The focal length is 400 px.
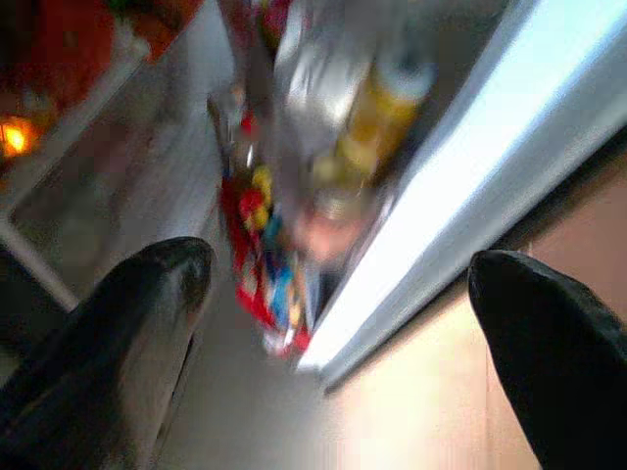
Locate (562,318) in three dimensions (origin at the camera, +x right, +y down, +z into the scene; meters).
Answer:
(0.044, 0.016, 0.070)

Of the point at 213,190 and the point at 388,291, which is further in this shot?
the point at 213,190

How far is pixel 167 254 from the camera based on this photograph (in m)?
0.079

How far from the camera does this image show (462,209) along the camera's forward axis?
296mm

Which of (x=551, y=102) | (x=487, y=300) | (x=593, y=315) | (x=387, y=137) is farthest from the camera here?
(x=387, y=137)

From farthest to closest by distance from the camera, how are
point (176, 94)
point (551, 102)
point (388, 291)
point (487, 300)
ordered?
point (176, 94)
point (388, 291)
point (551, 102)
point (487, 300)

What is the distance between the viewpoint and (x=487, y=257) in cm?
9.8

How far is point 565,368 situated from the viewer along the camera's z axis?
0.069 metres

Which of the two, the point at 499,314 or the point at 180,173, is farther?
the point at 180,173

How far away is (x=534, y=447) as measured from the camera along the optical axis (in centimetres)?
7.6

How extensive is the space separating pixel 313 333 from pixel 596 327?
0.567 meters

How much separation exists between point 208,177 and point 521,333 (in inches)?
36.27

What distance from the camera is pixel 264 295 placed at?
0.578 meters

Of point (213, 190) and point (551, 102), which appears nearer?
point (551, 102)

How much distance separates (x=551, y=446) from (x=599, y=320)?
0.025 meters

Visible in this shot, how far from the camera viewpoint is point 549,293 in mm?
75

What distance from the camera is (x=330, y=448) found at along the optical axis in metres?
0.763

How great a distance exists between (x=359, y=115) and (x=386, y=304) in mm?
255

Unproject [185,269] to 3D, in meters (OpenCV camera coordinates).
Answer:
(-0.027, 0.008, 0.084)

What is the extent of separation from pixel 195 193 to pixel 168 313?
87.9 centimetres

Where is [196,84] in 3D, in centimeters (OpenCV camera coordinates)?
(-26.2, -32.7, 88.8)

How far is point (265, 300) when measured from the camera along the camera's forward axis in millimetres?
581

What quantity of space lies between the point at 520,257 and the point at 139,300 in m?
0.079
